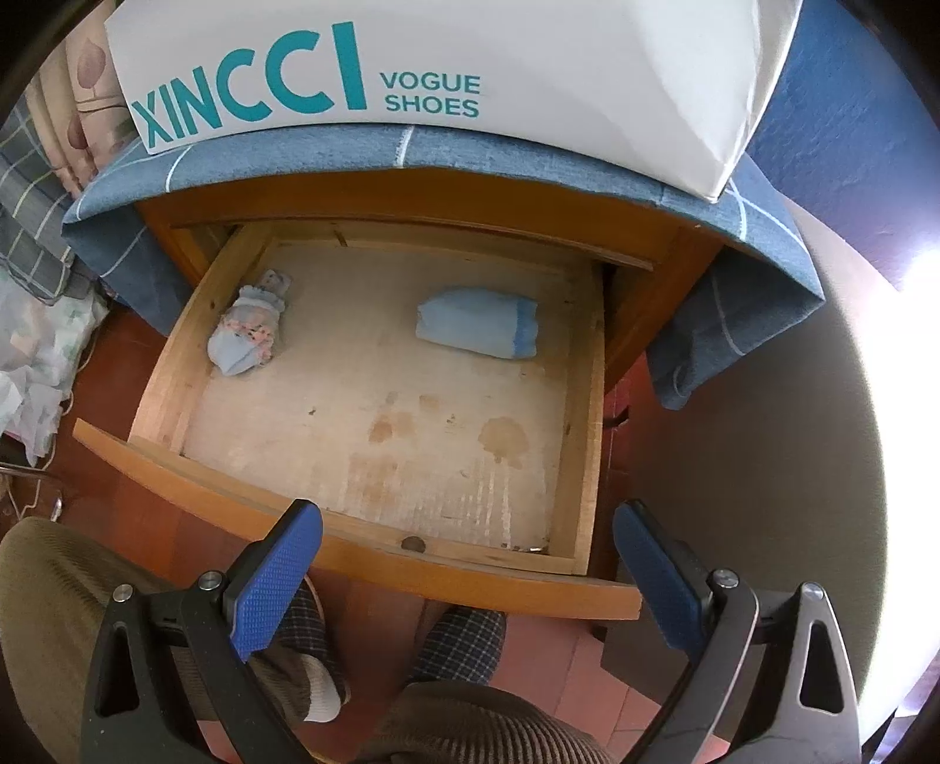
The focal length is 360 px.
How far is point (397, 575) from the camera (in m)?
0.12
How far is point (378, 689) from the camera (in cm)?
38.1
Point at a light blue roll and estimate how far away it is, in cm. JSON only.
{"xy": [479, 329], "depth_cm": 27.5}
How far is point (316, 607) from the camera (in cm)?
40.3
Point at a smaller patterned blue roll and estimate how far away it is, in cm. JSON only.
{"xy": [250, 332], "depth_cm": 27.2}
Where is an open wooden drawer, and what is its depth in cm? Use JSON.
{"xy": [365, 564], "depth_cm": 12.6}
